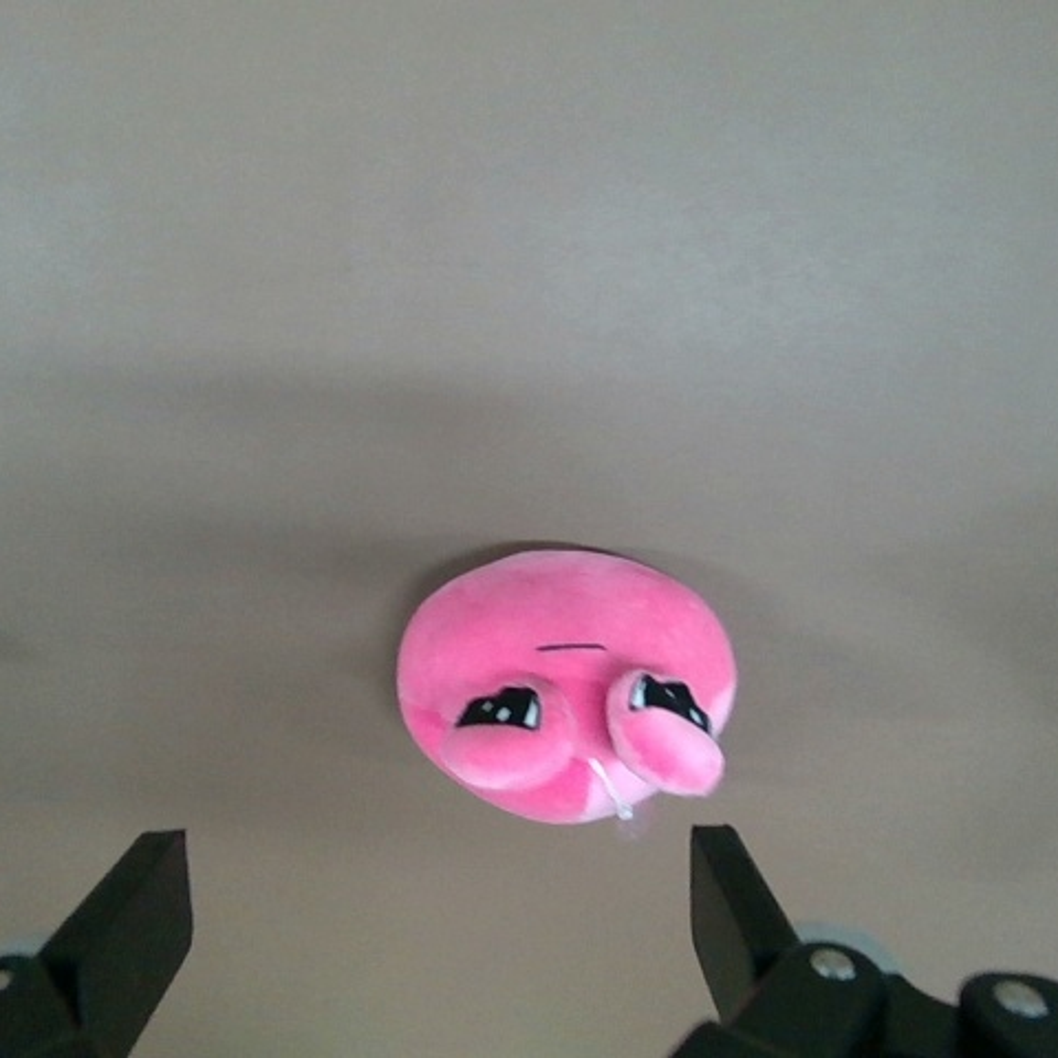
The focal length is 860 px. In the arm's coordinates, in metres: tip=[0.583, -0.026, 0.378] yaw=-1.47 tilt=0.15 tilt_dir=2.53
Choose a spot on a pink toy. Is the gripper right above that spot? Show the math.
Pink toy: pixel (567, 677)
Going straight down, the gripper lands at: (531, 491)
Gap right in the picture ≈ 0.024 m
Gap up in the picture ≈ -0.070 m
Picture right, in the arm's axes = (cos(yaw), sin(yaw)) = (cos(-1.47), sin(-1.47)) = (0.101, -0.995)
Picture up, in the arm's axes = (-sin(yaw), cos(yaw)) = (0.995, 0.101)
Move = gap right × picture right + gap up × picture up = 0.024 × (0.101, -0.995) + (-0.070) × (0.995, 0.101) = (-0.067, -0.031) m
New position = tip + move = (0.583, -0.026) + (-0.067, -0.031) = (0.516, -0.057) m
Distance to move = √((-0.067)² + (-0.031)²) = 0.074 m
Lined up (within 0.02 m)? 0.074 ≥ 0.02, so no
